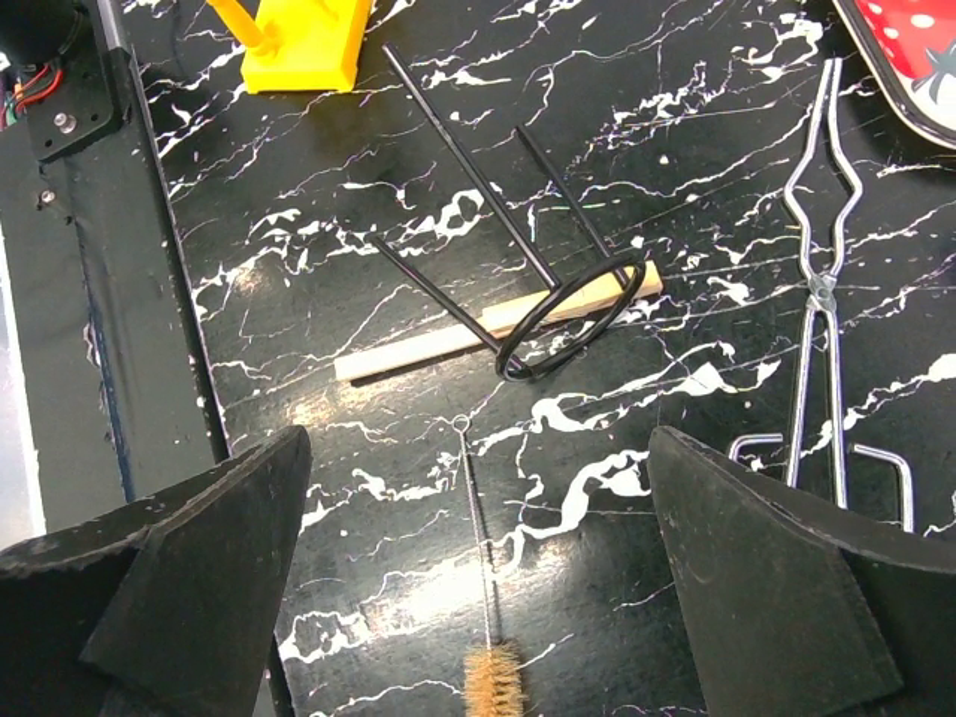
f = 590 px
Reading the photo as a north-up map, which of the brush @ [493, 678] or the slim wooden stick @ [407, 351] would you reach first when walking in from its southern edge?
The brush.
If y coordinates were measured upward from the bottom edge of the photo, which of the brush @ [493, 678] or the slim wooden stick @ [407, 351] would have the larger y?
The slim wooden stick.
